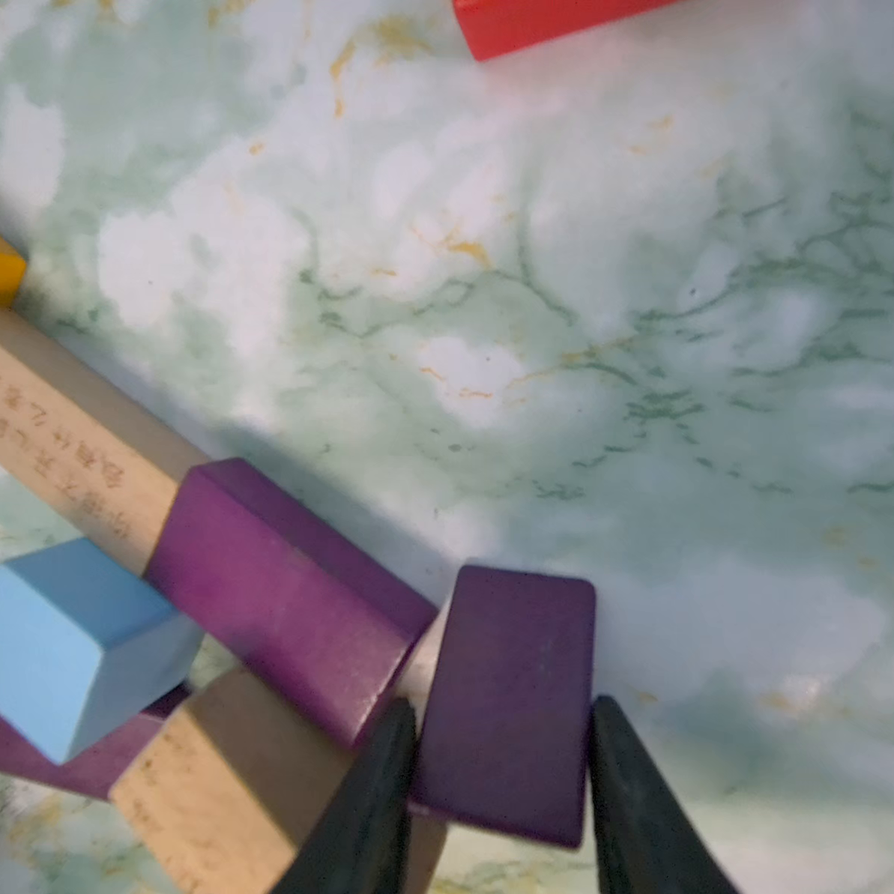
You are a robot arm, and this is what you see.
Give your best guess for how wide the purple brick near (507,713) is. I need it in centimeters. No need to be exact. About 3 centimeters
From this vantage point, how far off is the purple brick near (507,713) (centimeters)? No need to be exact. About 9 centimeters
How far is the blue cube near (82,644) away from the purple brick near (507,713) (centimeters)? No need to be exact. About 8 centimeters
